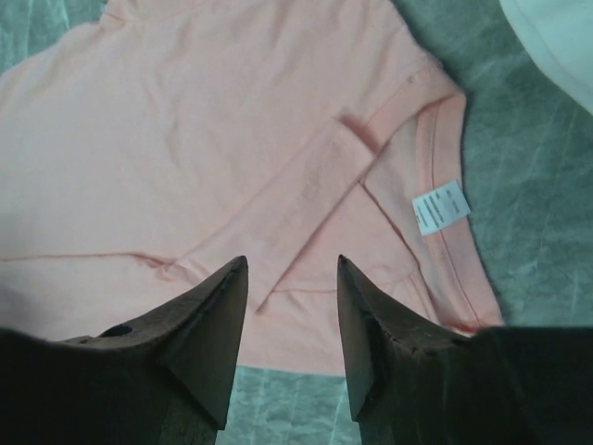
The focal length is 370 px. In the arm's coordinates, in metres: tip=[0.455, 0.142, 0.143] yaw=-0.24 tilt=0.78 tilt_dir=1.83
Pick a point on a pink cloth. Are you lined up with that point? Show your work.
Pink cloth: pixel (186, 134)
Where the gripper would land if it went straight down: (374, 212)
Offset right in the picture ≈ -0.166 m
Offset up in the picture ≈ 0.056 m
Picture right, in the arm's axes = (cos(yaw), sin(yaw)) = (cos(-0.24), sin(-0.24)) = (0.971, -0.238)
Picture up, in the arm's axes = (-sin(yaw), cos(yaw)) = (0.238, 0.971)
Move = offset right × picture right + offset up × picture up = -0.166 × (0.971, -0.238) + 0.056 × (0.238, 0.971) = (-0.148, 0.094) m
New position = tip + move = (0.455, 0.142) + (-0.148, 0.094) = (0.307, 0.236) m
Distance to move = √((-0.148)² + 0.094²) = 0.175 m
Lined up (within 0.02 m)? 0.175 ≥ 0.02, so no
